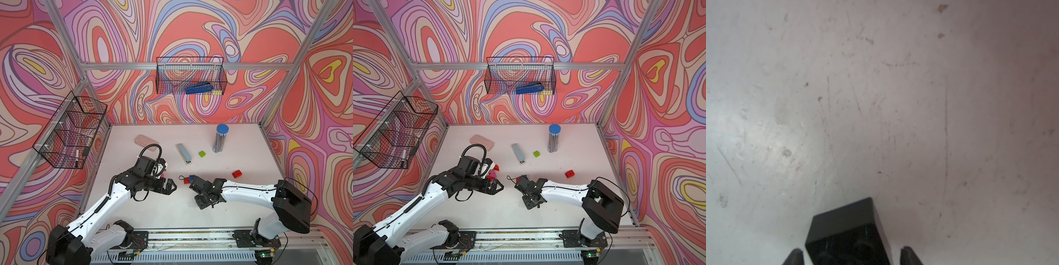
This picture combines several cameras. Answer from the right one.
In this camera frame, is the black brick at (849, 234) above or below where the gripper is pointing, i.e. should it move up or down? up
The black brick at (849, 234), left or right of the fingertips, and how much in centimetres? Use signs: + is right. -0.3
